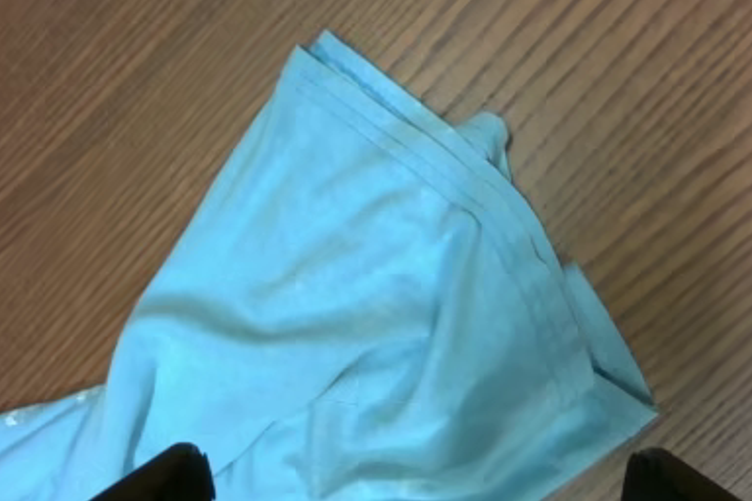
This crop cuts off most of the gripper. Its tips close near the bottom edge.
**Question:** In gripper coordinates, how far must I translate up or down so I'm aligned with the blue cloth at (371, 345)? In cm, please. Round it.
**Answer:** 9 cm down

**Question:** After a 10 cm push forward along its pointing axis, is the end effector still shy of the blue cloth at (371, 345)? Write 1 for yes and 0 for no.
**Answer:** 1

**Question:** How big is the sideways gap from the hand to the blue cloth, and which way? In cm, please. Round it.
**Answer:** 2 cm left

